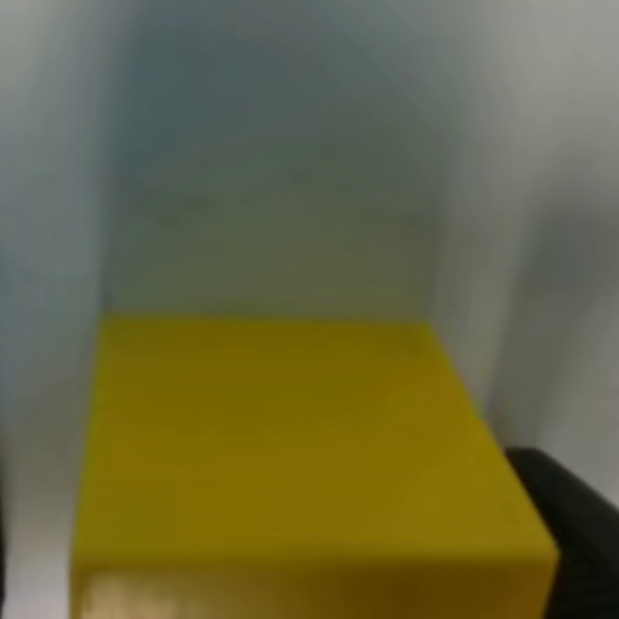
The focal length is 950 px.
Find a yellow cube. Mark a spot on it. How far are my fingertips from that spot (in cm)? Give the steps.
Where the fingertips would meet: at (254, 480), depth ≈ 12.4 cm
Yellow cube: at (287, 469), depth ≈ 9.2 cm
Forward = object depth - fingertip depth = 9.2 - 12.4 = -3.2 cm
Right of the fingertips ≈ 0.2 cm
Down from the fingertips ≈ -0.9 cm
Total distance = √(forward² + right² + down²) = √((-3.2)² + 0.2² + (-0.9)²) = 3.3 cm
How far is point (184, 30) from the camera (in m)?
0.09
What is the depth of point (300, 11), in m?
0.09
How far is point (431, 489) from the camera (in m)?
0.09
